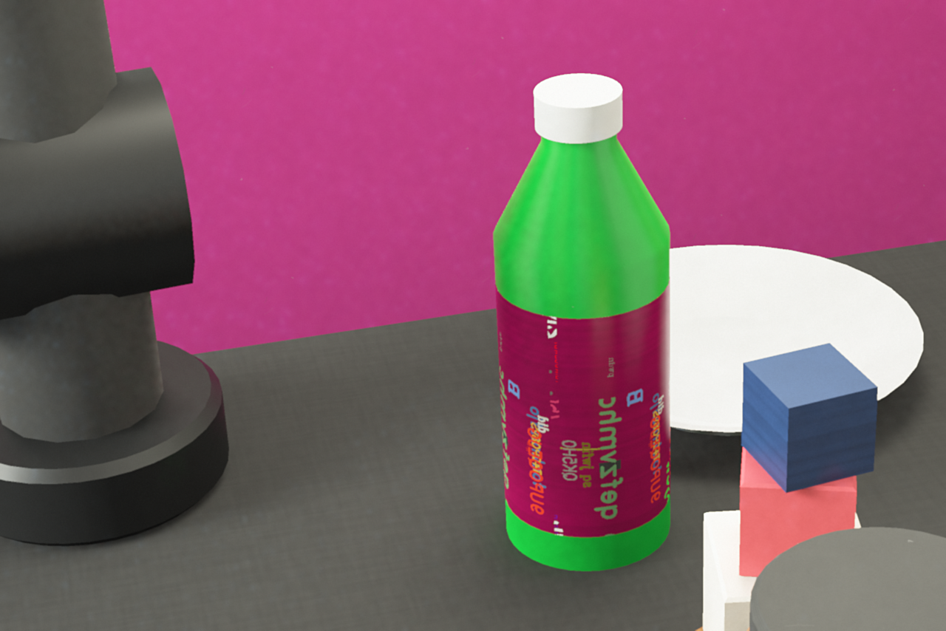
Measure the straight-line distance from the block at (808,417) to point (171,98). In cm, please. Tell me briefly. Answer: Straight line: 59.0 centimetres.
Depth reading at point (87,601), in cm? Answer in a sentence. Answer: It's roughly 76.8 centimetres from the lens.
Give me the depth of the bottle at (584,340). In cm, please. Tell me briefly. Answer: Maybe 72.4 centimetres.
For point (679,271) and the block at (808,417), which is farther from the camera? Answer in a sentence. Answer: Point (679,271) is farther.
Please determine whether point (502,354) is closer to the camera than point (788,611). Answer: No.
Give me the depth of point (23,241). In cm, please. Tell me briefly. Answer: Estimated at 74.7 centimetres.
